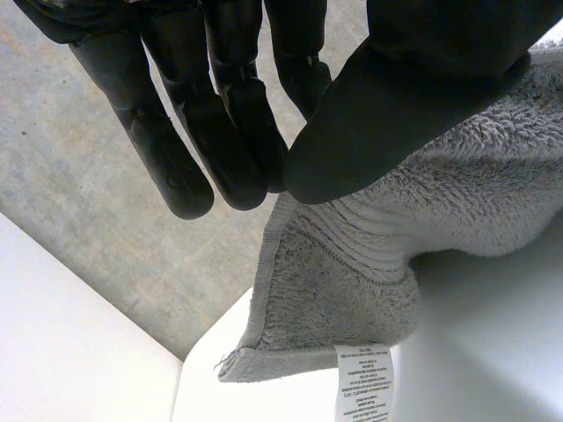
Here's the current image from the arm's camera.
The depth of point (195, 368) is 570 mm.
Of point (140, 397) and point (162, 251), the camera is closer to point (140, 397).
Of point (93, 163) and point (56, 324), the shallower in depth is point (56, 324).
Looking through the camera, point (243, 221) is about 655 mm away.
